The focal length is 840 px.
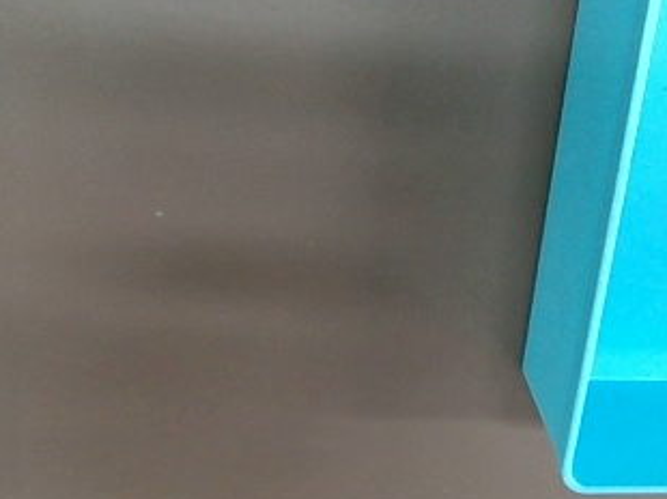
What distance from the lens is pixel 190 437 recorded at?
0.508 m

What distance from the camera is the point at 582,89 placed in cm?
43.0

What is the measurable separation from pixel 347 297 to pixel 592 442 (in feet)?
0.503

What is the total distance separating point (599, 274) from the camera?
0.392m

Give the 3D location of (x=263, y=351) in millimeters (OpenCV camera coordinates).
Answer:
(-42, 61, 492)

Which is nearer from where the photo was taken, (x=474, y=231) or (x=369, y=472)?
(x=474, y=231)

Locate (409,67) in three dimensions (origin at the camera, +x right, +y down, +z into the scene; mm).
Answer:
(38, -94, 446)

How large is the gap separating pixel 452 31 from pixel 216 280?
0.607 feet

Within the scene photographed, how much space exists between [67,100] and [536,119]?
0.250 m

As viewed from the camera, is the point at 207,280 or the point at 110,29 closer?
the point at 110,29

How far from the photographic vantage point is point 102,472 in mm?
510

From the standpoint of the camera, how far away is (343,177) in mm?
462

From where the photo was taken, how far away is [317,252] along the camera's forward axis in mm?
475

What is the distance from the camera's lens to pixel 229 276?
1.555 ft

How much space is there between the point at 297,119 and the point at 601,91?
0.490ft

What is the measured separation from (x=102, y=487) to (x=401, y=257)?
23.9cm

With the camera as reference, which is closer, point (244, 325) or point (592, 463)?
point (592, 463)

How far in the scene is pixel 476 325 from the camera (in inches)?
19.67

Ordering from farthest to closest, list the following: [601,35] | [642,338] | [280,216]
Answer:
[642,338] → [280,216] → [601,35]

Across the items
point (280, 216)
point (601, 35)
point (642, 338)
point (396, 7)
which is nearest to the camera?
point (601, 35)

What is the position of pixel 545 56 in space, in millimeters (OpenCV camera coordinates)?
(108, -100, 451)

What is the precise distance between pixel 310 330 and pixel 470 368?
0.100 m

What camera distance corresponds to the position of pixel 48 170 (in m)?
0.444
